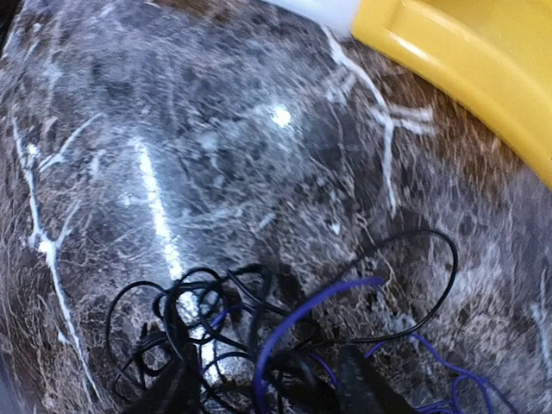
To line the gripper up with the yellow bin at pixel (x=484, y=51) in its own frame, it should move 3.3 inches to the right and 4.2 inches up.
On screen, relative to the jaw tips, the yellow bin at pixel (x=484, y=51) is higher.
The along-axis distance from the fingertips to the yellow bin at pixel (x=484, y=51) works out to 1.5 inches.
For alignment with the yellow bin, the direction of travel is right.
